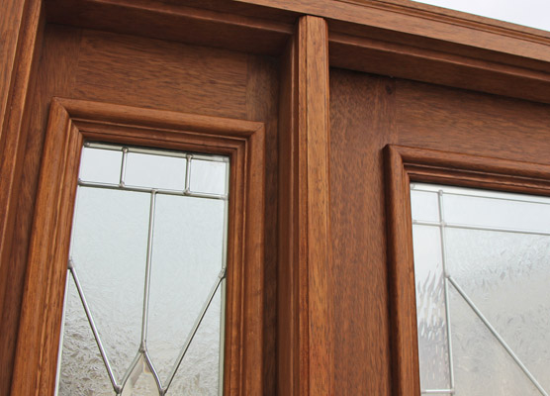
Measured point to point, the lead came line at pixel [445, 289] and the point at [326, 7] are 0.44 m apart.
The depth of the lead came line at pixel [445, 289] is 1.28 m.
By my estimate, the point at [326, 7] is 1.20 m from the camera.
